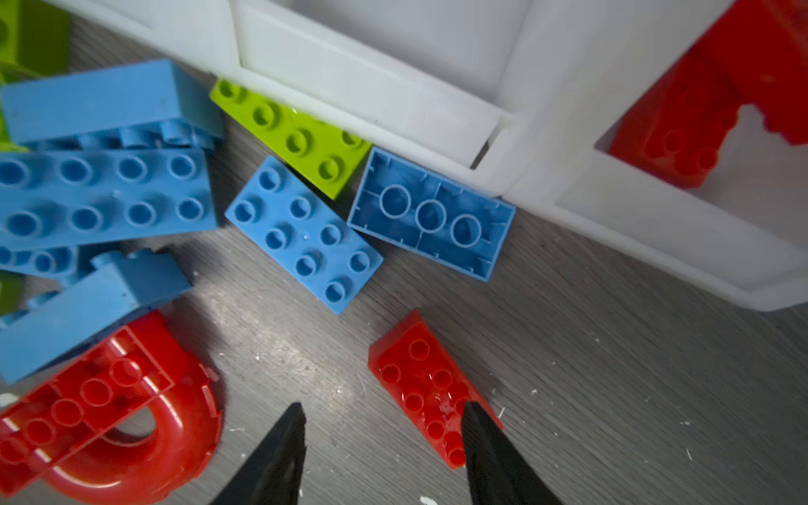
- To close the horizontal gap between the blue brick near (276, 209) and the gripper by moving only the gripper, should it be shifted right or left? Return JSON.
- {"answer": "left"}
- From the camera's view, which side of the blue brick near (276, 209) faces away from the red lego brick near (410, 363), left or right, so a sideways reach there won't hit the red lego brick near (410, 363)? Return JSON.
- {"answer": "left"}
- Suppose a calibration error shifted a marker from the glossy red plastic brick near (136, 365) to the red lego brick near (410, 363). In which direction is the shift, left or right? Return JSON.
- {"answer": "right"}
- To set a cup down as far from the glossy red plastic brick near (136, 365) as possible, which side of the image should it go on, left or right? Return JSON.
- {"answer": "right"}
